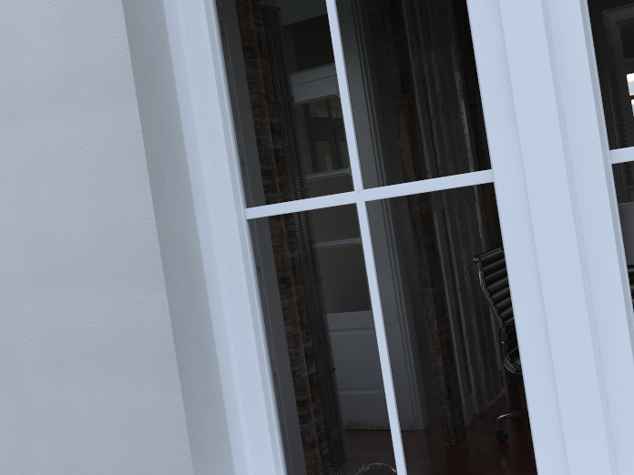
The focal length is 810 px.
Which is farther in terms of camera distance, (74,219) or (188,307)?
(74,219)

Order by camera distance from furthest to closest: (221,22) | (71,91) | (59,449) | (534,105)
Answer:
(221,22) > (59,449) > (71,91) > (534,105)

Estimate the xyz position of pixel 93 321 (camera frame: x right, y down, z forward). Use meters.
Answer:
(-0.57, 0.21, 2.06)

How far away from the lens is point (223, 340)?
5.57ft

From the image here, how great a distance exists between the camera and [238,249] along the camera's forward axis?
5.50 feet

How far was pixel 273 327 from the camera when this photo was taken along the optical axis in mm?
3224

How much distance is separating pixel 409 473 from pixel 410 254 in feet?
12.7

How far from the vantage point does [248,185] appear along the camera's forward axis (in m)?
3.19

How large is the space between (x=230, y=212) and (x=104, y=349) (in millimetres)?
621

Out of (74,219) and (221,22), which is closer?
(74,219)

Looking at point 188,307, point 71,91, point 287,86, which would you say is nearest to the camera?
point 188,307

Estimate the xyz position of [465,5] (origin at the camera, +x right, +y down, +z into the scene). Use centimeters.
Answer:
(103, -162, 553)

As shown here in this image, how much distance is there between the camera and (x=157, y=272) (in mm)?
1946

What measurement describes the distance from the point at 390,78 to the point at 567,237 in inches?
125

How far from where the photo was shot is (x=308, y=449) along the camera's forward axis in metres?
3.33

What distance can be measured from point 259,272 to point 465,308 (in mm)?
2097

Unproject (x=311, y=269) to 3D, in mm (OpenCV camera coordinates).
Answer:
(-25, 138, 3454)

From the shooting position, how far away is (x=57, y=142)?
2.07m

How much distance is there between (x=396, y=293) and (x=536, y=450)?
3.41 m

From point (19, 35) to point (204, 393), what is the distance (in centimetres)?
109

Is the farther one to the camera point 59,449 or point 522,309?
point 59,449

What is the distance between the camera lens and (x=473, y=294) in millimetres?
5092

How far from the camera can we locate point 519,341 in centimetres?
140
